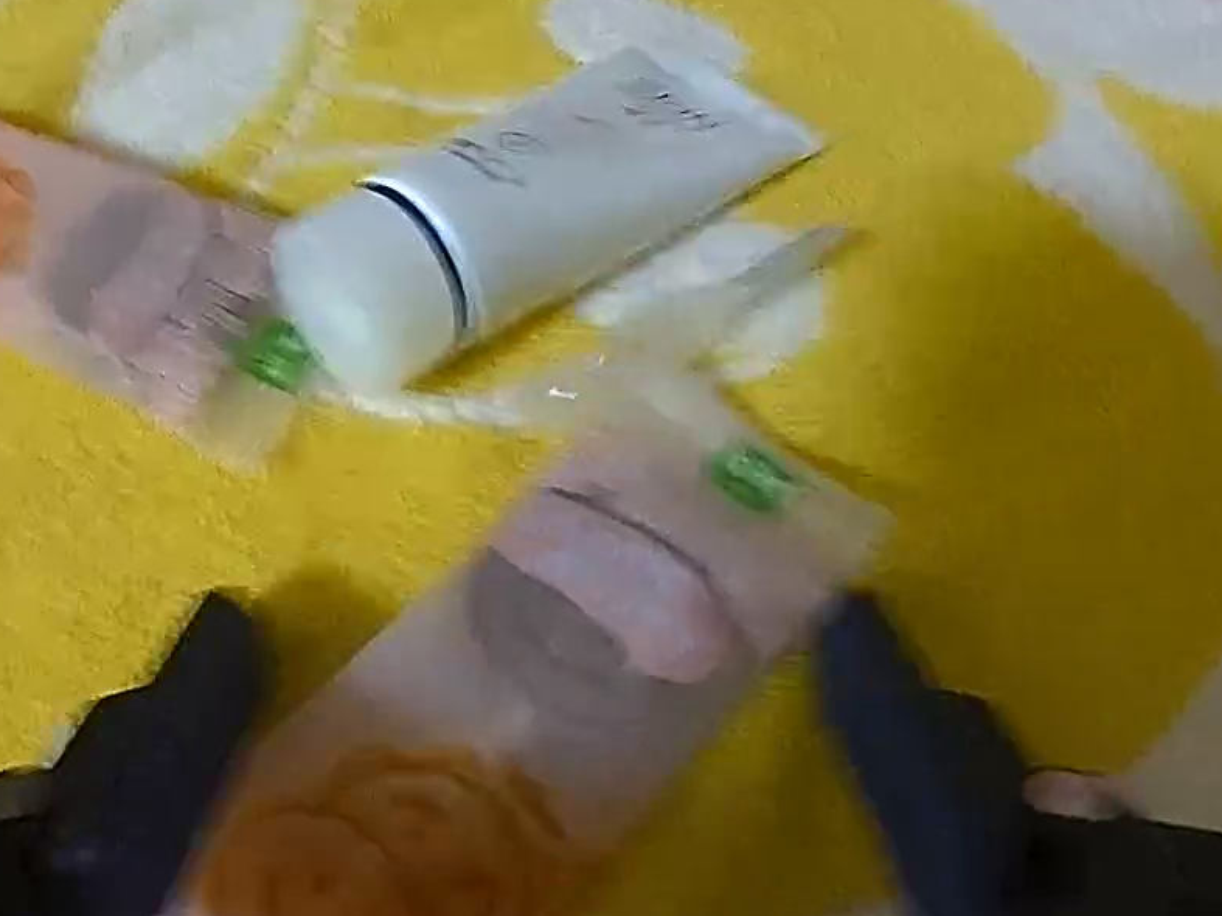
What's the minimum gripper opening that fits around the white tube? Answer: That'd be about 3.3cm.
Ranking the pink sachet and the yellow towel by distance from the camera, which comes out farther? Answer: Farther: the yellow towel
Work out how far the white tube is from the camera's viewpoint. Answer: Close to 13.8cm.
